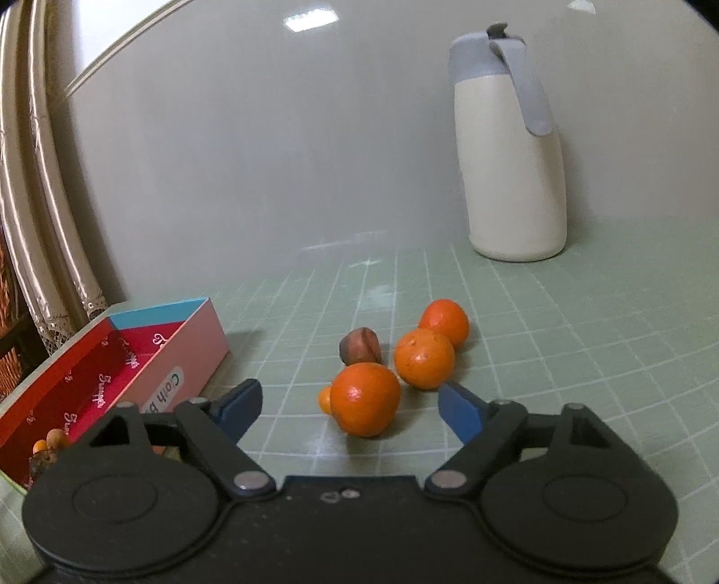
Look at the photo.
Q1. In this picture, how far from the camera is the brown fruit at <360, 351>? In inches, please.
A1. about 9.0 inches

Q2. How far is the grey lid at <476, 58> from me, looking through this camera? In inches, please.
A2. about 10.2 inches

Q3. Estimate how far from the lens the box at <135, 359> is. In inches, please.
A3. about 13.0 inches

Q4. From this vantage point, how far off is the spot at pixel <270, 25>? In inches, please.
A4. about 14.3 inches

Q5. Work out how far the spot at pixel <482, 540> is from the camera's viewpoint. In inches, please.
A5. about 1.6 inches

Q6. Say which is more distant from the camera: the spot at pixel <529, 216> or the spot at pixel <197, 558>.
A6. the spot at pixel <529, 216>

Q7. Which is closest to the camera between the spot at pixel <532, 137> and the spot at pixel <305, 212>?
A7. the spot at pixel <532, 137>

